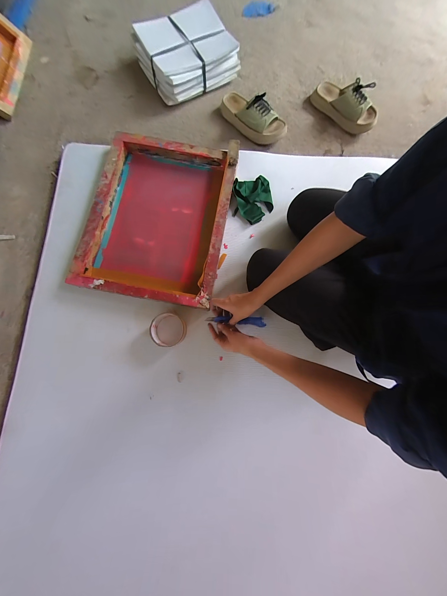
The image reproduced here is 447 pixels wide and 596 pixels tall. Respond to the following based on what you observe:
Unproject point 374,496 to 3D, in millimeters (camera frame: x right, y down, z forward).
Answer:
(630, 825, 825)

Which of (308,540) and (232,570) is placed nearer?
(232,570)

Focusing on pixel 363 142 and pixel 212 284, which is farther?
pixel 363 142

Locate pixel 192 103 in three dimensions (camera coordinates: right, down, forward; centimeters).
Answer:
(-11.0, -68.6, 69.8)

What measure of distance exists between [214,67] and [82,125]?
48.5cm

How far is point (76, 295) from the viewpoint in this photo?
1.719 feet

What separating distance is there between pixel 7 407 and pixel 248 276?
0.704m

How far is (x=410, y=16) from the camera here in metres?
0.861

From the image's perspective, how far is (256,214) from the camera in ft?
1.905

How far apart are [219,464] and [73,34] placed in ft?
6.066

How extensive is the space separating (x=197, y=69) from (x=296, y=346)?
0.916 m

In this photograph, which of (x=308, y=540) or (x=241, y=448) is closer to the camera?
(x=308, y=540)

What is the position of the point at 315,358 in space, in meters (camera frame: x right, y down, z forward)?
(0.232, 0.152, 0.502)

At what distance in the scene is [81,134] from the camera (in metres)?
0.672

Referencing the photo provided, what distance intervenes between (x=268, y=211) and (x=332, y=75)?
0.669 m

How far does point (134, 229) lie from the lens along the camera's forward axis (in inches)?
22.66

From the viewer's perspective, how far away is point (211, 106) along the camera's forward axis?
28.71 inches

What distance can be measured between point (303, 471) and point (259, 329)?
34.77 inches

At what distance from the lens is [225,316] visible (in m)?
0.482

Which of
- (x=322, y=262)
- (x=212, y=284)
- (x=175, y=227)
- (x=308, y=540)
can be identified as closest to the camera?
(x=322, y=262)

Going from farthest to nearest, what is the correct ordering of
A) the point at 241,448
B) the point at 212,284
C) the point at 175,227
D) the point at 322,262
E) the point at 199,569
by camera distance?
the point at 241,448
the point at 199,569
the point at 175,227
the point at 212,284
the point at 322,262

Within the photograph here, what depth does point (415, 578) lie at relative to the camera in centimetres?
68.4

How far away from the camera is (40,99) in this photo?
680 millimetres
